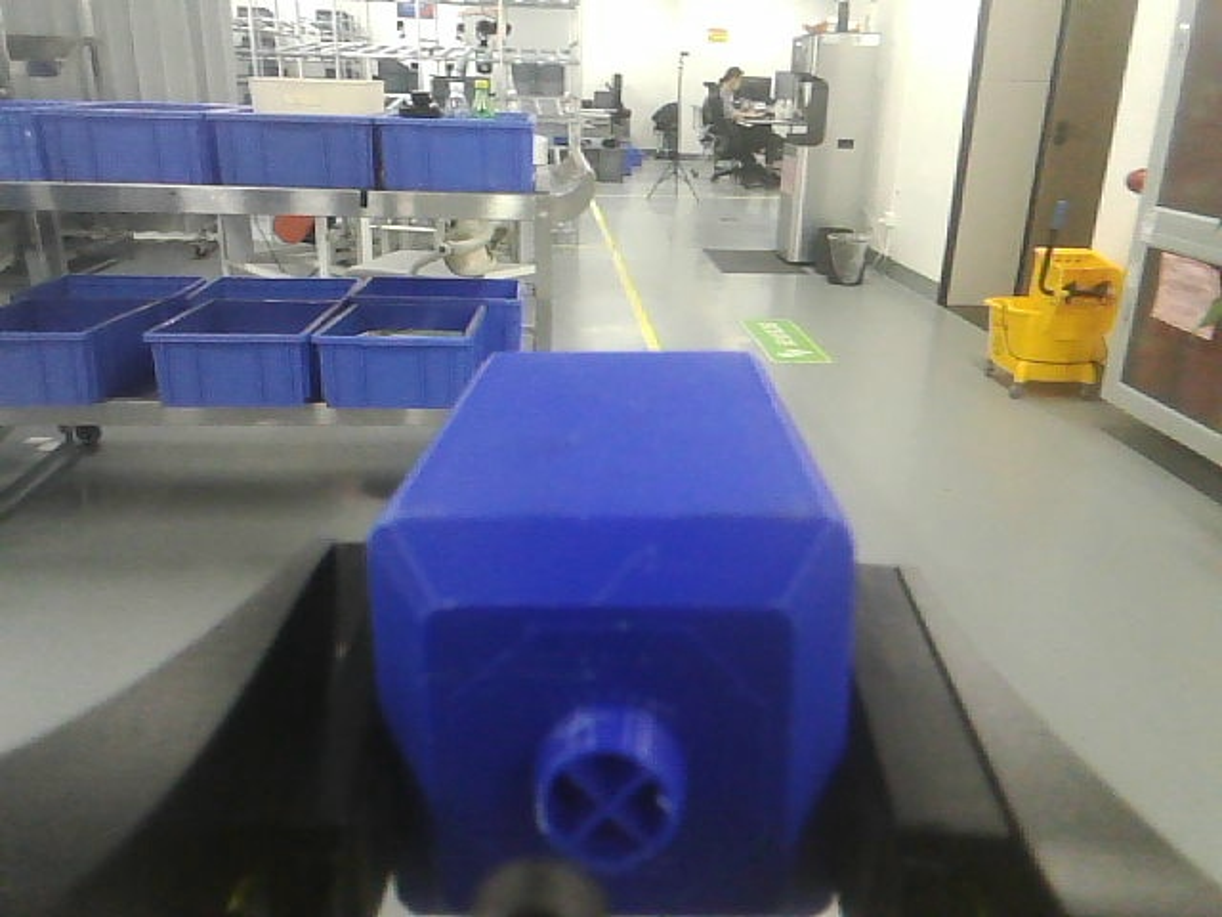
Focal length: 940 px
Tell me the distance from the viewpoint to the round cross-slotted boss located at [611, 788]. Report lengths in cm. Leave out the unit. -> 7.8
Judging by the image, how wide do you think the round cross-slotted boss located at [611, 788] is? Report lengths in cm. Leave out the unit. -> 1.2
